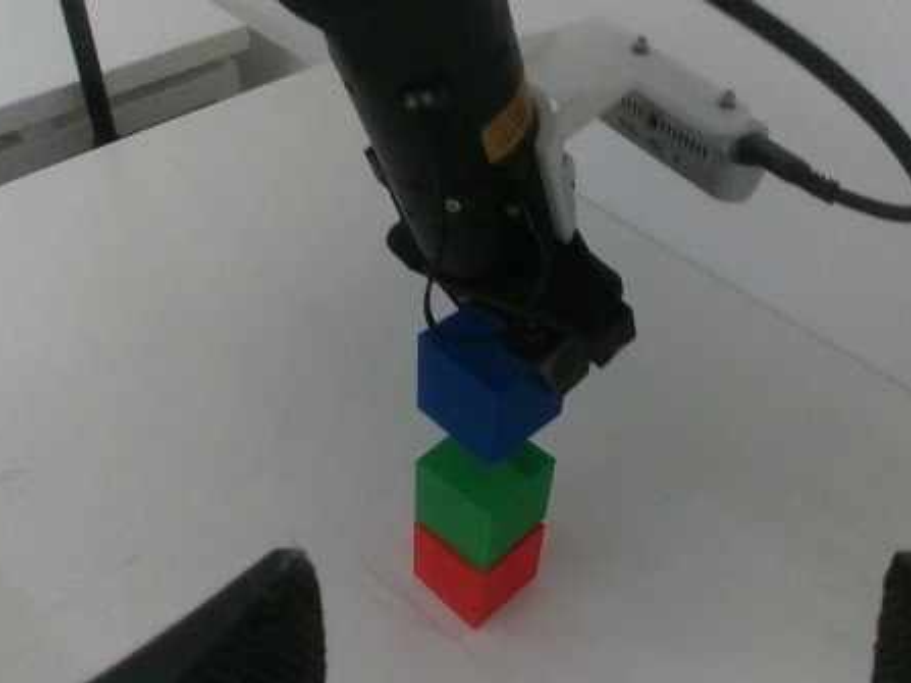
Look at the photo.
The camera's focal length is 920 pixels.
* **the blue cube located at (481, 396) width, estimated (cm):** 6.4
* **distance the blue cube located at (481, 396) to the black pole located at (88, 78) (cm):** 57.9
